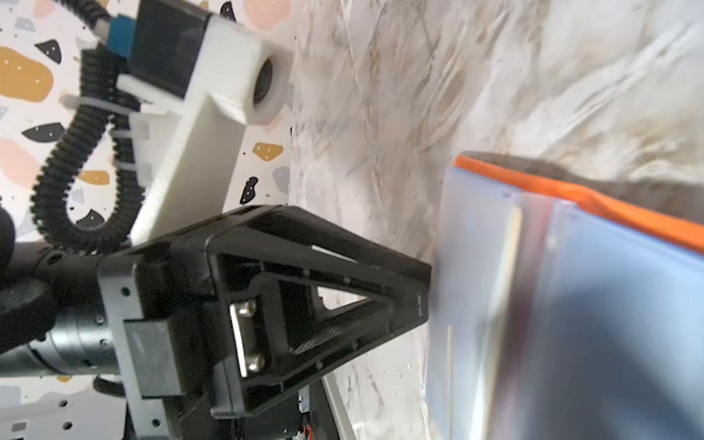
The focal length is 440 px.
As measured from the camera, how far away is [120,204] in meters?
0.204

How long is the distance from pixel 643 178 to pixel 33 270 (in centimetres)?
22.4

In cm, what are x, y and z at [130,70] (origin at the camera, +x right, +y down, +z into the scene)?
(-7.6, -4.9, 18.2)

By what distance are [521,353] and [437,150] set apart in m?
0.107

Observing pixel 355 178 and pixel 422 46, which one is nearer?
pixel 422 46

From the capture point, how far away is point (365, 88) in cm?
30.9

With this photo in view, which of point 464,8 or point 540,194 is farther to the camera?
point 464,8

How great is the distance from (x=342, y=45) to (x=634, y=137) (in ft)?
1.009

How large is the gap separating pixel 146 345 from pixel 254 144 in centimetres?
55.2

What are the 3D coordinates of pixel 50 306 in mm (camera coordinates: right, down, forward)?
(-109, 32, 193)

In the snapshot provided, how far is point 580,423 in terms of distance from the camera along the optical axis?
0.299 feet

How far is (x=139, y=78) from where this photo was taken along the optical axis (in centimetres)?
18.2

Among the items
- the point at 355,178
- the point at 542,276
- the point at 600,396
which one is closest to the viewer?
the point at 600,396

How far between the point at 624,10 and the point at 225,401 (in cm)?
17.9

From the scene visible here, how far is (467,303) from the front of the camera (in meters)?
0.148

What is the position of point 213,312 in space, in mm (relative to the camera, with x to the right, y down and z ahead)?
(-47, 32, 172)

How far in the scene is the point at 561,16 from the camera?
0.123 metres

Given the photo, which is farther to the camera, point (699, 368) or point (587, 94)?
point (587, 94)

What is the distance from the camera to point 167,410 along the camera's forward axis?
6.51 inches

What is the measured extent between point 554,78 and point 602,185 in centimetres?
3.8

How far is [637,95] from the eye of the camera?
96mm

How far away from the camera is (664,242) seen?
73 millimetres

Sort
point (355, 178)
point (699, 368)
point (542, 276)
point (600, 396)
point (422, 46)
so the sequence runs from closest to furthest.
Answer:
point (699, 368) < point (600, 396) < point (542, 276) < point (422, 46) < point (355, 178)
